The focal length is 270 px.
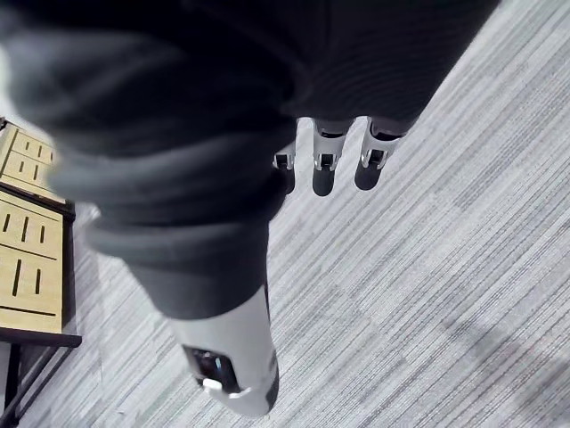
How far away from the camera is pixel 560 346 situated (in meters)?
0.437

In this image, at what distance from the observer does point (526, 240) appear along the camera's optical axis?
0.513m

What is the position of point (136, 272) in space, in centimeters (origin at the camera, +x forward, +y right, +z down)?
(7.0, -3.7, 1.2)

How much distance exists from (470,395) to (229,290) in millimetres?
613

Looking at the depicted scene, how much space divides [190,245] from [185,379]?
0.890 meters

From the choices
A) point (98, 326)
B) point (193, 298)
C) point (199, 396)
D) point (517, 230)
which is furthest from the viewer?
point (98, 326)

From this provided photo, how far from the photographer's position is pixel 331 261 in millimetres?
709

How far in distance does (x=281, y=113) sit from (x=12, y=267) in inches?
60.22

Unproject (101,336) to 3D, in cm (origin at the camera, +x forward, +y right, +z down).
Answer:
(106.0, -69.4, 44.2)

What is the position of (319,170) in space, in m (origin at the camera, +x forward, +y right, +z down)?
(0.179, 0.028, -0.036)

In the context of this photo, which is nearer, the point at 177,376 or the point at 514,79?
the point at 514,79

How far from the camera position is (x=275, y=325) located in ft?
2.399

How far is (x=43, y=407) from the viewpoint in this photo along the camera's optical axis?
1.107 metres

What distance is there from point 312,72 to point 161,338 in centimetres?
101.4

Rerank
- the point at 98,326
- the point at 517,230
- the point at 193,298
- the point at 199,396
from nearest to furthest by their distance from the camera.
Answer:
the point at 193,298, the point at 517,230, the point at 199,396, the point at 98,326

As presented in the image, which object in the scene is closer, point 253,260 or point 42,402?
point 253,260

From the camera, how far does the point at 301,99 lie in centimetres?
6.9

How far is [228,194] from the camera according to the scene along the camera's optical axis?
62 mm

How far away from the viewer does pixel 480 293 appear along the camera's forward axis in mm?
522

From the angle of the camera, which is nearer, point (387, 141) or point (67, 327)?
point (387, 141)

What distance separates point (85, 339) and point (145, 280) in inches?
53.92

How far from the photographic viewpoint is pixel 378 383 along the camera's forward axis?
1.835 ft

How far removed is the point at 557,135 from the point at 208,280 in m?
0.783
